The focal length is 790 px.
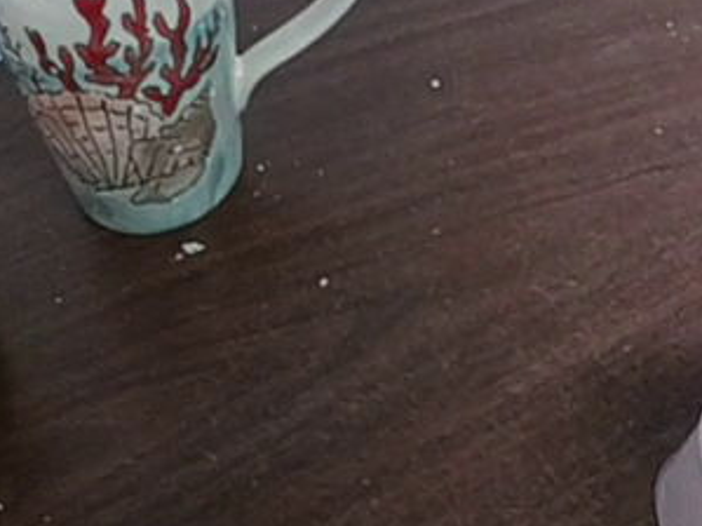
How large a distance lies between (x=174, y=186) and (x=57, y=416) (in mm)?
95

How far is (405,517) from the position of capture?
0.24 m

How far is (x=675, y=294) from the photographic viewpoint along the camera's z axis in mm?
285

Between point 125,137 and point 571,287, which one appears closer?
point 125,137

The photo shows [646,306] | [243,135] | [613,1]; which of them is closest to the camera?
[646,306]

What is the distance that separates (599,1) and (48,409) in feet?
1.13

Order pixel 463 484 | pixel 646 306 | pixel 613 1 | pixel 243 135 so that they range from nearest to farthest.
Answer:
1. pixel 463 484
2. pixel 646 306
3. pixel 243 135
4. pixel 613 1

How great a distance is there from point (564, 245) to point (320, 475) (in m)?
0.13

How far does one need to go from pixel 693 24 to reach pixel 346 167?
22.0 cm

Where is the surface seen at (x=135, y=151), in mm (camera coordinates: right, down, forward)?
(-76, -39, 271)

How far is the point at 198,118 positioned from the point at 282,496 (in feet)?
0.44

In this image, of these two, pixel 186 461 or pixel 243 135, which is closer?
pixel 186 461

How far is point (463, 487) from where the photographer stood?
0.798ft

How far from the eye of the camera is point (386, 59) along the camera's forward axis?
1.228 feet

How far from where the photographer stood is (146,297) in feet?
0.96

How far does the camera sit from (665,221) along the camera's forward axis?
0.31m

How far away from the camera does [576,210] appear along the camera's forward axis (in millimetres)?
313

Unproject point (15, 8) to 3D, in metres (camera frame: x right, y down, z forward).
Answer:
(-0.103, -0.076, 0.217)

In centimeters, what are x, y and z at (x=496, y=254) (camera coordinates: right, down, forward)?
(5.6, -0.3, 30.0)

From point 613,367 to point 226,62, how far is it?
6.92 inches

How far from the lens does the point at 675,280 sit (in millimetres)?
290

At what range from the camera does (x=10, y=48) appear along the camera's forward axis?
0.23m
